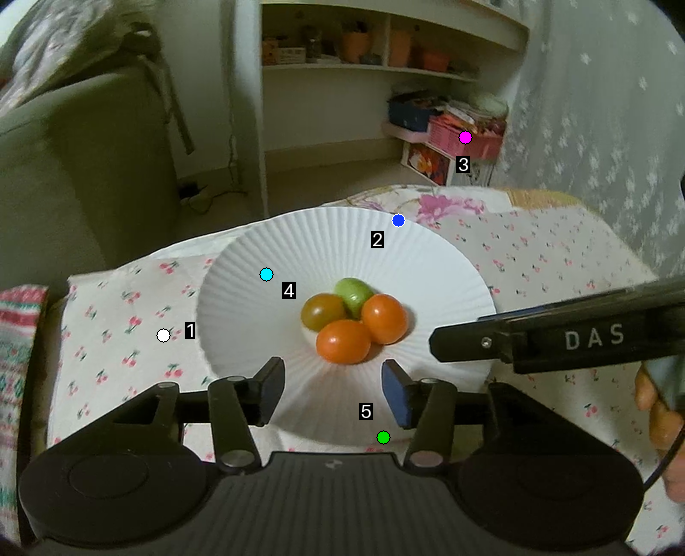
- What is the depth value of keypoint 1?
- The depth of keypoint 1 is 23.2 cm.
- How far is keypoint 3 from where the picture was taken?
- The distance from the camera to keypoint 3 is 94.8 cm.
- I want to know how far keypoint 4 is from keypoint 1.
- The real-world distance between keypoint 4 and keypoint 1 is approximately 10.0 cm.
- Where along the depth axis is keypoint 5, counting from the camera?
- The distance from the camera to keypoint 5 comes out to 14.9 cm.
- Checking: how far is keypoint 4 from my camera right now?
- The range from the camera to keypoint 4 is 24.9 cm.
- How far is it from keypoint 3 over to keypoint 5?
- As the crow flies, keypoint 3 to keypoint 5 is 109.8 cm.
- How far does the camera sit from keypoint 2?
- The photo places keypoint 2 at a depth of 28.1 cm.
